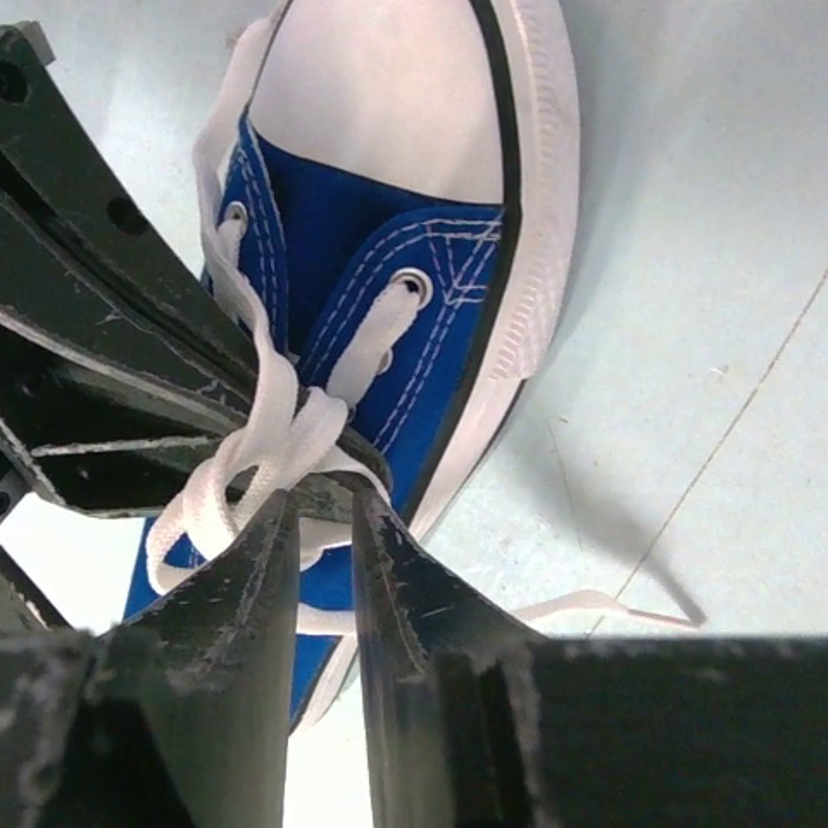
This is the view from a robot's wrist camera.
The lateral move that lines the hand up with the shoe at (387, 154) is 1.4 centimeters right.
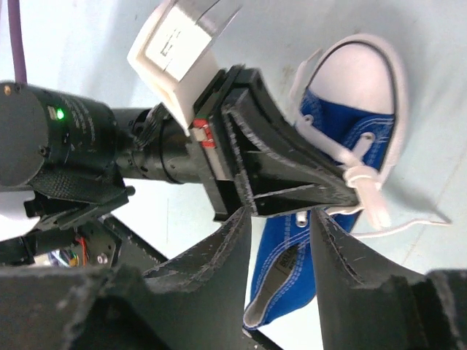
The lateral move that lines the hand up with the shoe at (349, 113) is 5.4 centimeters right.
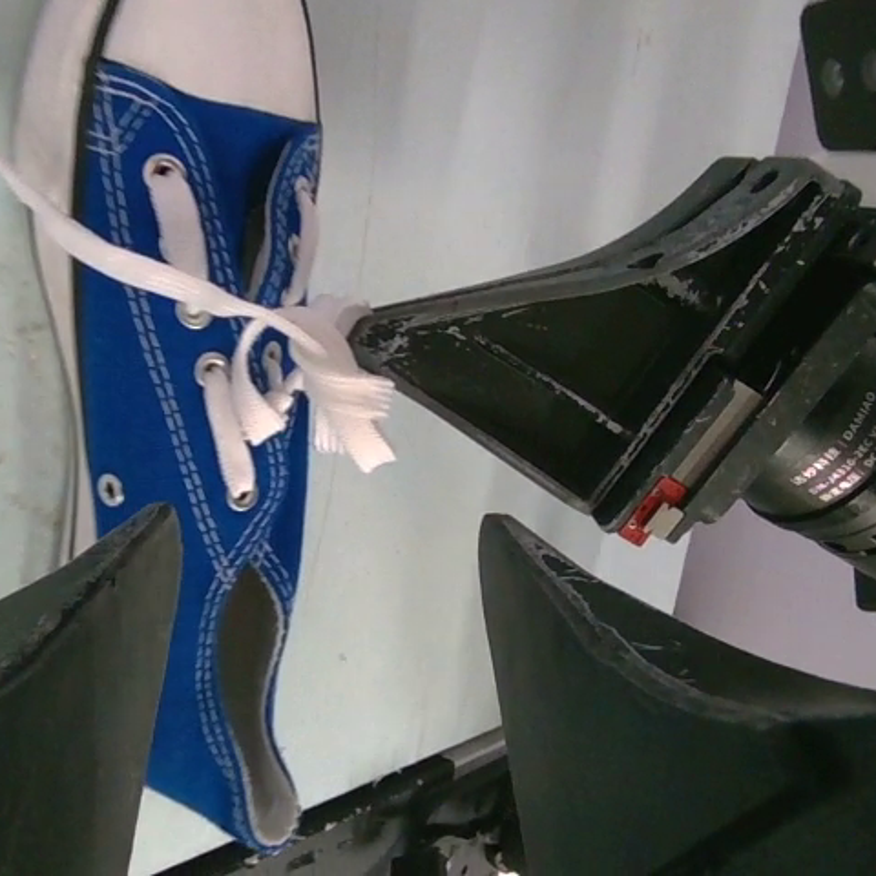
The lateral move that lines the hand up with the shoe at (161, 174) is 4.0 centimeters left.
